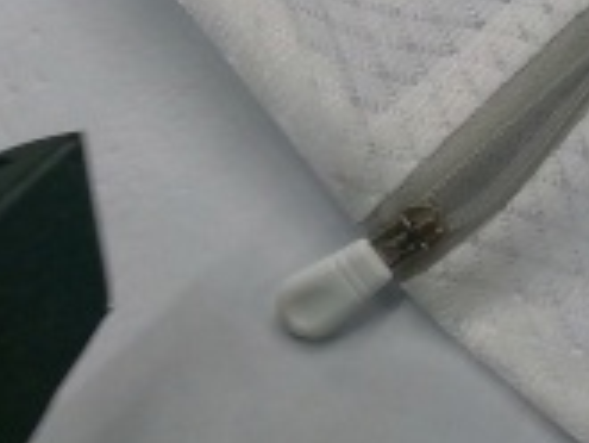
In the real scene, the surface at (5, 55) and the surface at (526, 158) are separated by 9.6 centimeters, point to point.
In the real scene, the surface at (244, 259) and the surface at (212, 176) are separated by 1.6 centimeters, point to point.
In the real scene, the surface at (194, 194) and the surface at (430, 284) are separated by 4.3 centimeters, point to point.
